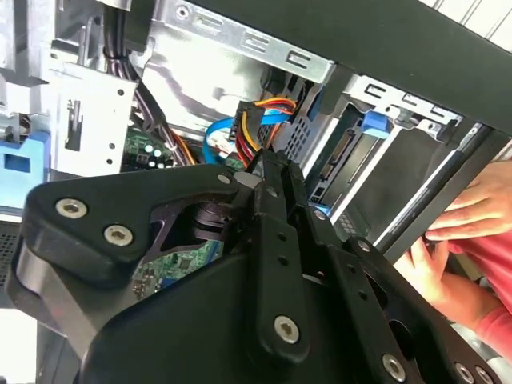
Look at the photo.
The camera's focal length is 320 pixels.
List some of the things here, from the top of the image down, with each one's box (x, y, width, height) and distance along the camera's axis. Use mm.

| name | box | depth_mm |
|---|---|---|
| silver metal bracket | [154, 0, 181, 83] | 129 |
| black cable bundle | [103, 6, 91, 160] | 209 |
| blue plastic latch | [362, 110, 28, 29] | 191 |
| green circuit board | [124, 128, 47, 30] | 325 |
| blue plastic latch | [0, 131, 50, 78] | 158 |
| green circuit board | [132, 241, 90, 59] | 455 |

